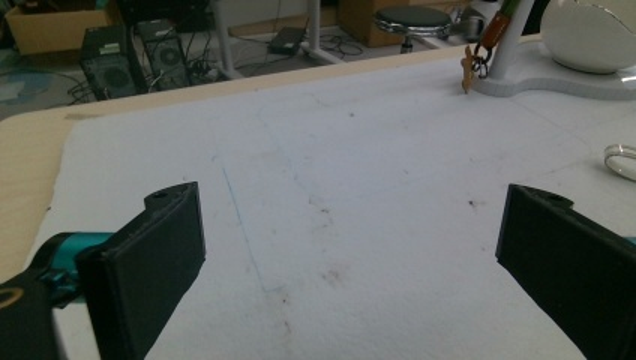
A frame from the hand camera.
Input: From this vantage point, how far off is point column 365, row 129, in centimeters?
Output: ~33.0 cm.
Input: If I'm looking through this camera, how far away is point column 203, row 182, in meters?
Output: ~0.269 m.
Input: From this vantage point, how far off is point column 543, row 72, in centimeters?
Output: ~40.4 cm.
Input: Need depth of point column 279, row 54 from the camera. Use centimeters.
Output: ~215.6 cm.
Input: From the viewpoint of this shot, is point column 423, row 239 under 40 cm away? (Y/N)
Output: Y.
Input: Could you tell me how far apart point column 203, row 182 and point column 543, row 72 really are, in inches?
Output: ~16.7 in.
